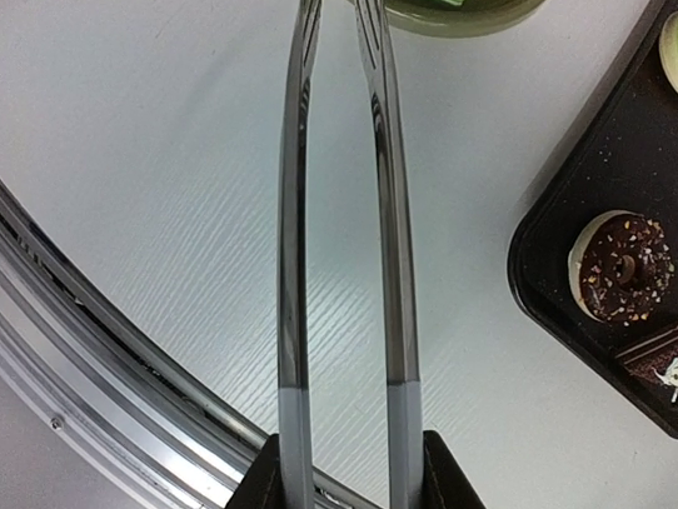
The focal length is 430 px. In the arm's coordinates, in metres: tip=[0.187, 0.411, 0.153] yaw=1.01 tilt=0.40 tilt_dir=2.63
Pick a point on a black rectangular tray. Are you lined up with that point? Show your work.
Black rectangular tray: at (654, 155)
Going straight down, the gripper lands at: (360, 307)
Offset right in the picture ≈ 0.197 m
Offset up in the picture ≈ 0.093 m
Picture right, in the arm's axes = (cos(yaw), sin(yaw)) = (cos(1.01), sin(1.01)) = (0.532, 0.847)
Picture up, in the arm's axes = (-sin(yaw), cos(yaw)) = (-0.847, 0.532)
Move = offset right × picture right + offset up × picture up = 0.197 × (0.532, 0.847) + 0.093 × (-0.847, 0.532) = (0.026, 0.216) m
New position = tip + move = (0.187, 0.411) + (0.026, 0.216) = (0.213, 0.627) m
Length of the move = √(0.026² + 0.216²) = 0.218 m
Lined up (within 0.02 m)? 0.218 ≥ 0.02, so no
